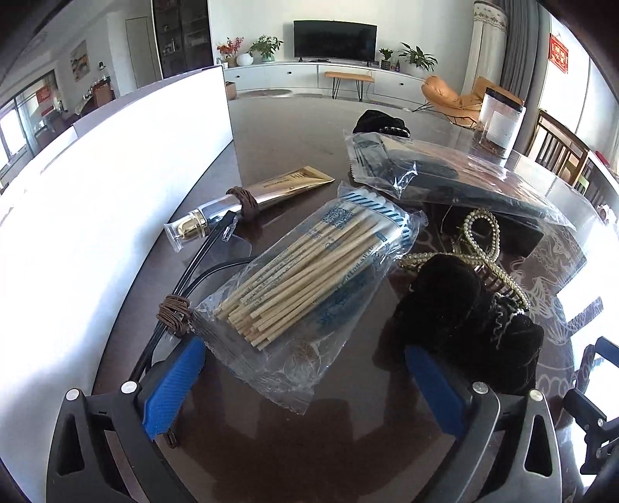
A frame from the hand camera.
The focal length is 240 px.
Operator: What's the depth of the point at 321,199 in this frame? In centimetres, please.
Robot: 18.1 centimetres
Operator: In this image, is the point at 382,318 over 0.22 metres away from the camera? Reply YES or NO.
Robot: NO
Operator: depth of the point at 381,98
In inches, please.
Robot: 77.5 inches
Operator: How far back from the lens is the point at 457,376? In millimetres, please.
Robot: 69 millimetres
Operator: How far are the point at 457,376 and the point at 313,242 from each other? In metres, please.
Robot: 0.079 metres
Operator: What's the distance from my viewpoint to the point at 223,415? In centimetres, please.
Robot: 9.3 centimetres
